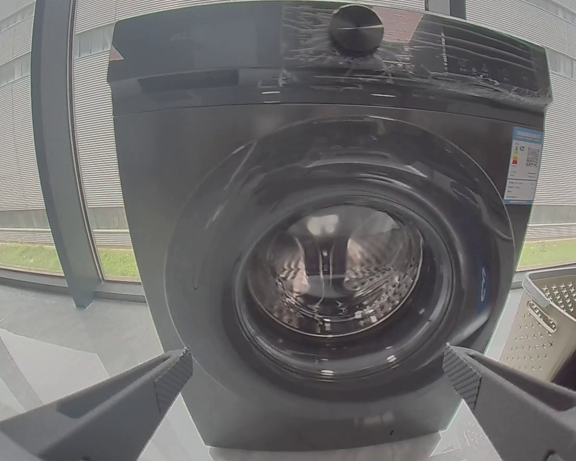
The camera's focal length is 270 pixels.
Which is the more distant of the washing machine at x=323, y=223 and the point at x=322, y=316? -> The point at x=322, y=316 is farther.
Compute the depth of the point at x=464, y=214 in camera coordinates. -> I'd say 27.7 cm.
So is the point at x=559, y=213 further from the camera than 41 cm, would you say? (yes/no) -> Yes
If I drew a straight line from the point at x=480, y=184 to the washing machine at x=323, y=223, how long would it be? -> About 20.2 cm apart.
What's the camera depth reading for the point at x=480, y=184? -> Estimated at 25.6 cm.
